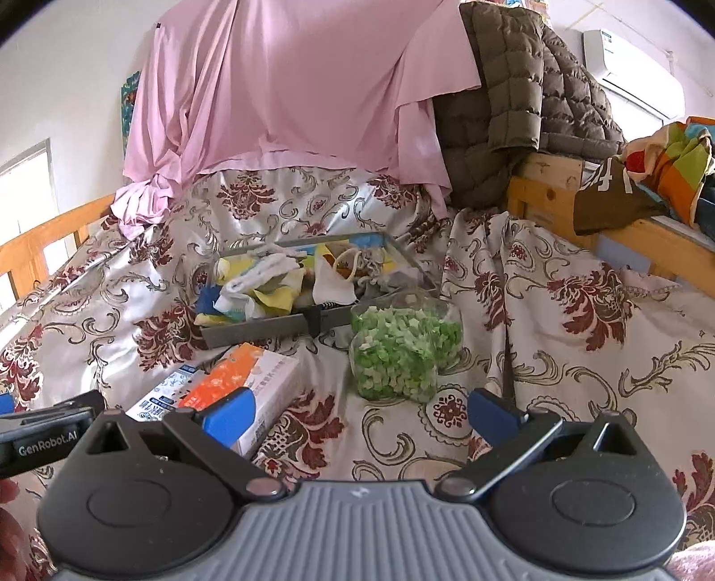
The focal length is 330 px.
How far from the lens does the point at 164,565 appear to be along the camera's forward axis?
3.1cm

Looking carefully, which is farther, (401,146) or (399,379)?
(401,146)

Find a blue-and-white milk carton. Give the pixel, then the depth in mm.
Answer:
[157,396], 293 mm

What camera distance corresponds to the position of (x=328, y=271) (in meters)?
0.494

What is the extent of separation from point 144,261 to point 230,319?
0.288 meters

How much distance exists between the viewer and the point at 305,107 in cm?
95.4

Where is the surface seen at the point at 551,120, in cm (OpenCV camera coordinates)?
(48.5, -48.8, 64.6)

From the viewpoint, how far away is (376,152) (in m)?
1.015

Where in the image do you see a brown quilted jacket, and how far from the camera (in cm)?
[523,103], 57.3 cm

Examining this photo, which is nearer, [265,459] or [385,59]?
[265,459]

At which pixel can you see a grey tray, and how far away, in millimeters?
(264, 332), 439 millimeters

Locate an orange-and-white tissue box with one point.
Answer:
(250, 380)

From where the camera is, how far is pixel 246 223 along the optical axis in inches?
27.33

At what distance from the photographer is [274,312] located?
45.9 cm

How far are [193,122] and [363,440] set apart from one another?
113.8cm

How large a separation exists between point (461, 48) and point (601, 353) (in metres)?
0.821

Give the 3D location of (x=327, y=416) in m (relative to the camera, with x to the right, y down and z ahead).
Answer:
(-0.036, 0.110, 0.335)

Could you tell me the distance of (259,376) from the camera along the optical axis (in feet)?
1.078

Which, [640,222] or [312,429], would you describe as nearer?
[312,429]

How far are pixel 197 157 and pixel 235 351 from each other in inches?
35.52

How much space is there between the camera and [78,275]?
45.2 centimetres
